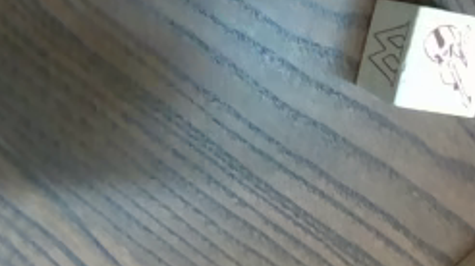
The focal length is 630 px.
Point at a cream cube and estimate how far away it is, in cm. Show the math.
Location: (427, 56)
Edge pixels: (418, 108), (438, 10)
Size in pixels = sqrt((438 - 418)**2 + (108 - 10)**2) = 100 px
Real size ~ 3.0 cm
Distance = focal length * real size / size in pixels = 630 * 3.0 / 100 = 18.9 cm
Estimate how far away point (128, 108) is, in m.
0.20
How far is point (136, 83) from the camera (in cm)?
20.2
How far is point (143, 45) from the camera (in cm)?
19.9
